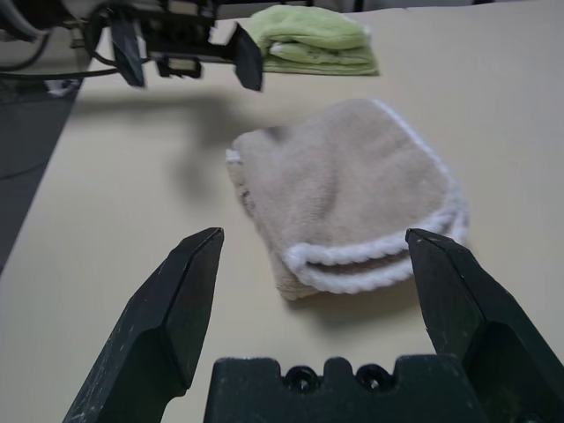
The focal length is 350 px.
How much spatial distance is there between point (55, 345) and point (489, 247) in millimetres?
289

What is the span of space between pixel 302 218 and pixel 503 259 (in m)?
0.150

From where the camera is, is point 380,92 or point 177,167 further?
point 380,92

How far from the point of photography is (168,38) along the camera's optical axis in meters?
0.279

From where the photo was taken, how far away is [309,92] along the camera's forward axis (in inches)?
17.29

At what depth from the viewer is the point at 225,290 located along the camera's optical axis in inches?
8.67

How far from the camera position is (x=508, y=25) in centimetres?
73.0

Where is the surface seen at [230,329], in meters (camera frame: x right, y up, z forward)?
(-0.027, -0.068, 0.201)

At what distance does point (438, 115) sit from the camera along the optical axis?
1.327 feet

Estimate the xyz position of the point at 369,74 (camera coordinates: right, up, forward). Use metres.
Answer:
(0.133, 0.198, 0.497)

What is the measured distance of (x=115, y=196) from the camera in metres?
0.286

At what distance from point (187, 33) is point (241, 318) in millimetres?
228

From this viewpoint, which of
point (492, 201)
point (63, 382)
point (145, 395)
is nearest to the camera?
point (145, 395)

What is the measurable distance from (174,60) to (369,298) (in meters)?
0.242

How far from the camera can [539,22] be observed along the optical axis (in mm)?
758

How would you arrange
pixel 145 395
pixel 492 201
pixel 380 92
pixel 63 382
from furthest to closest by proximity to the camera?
pixel 380 92 → pixel 492 201 → pixel 63 382 → pixel 145 395

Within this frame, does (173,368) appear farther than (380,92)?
No

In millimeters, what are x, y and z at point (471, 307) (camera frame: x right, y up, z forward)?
(46, -23, 82)

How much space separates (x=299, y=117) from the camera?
38.2 centimetres

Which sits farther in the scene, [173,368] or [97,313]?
[97,313]

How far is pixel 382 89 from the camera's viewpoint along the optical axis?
45.6 cm

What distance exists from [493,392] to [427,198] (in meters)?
0.161

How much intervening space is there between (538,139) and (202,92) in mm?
390
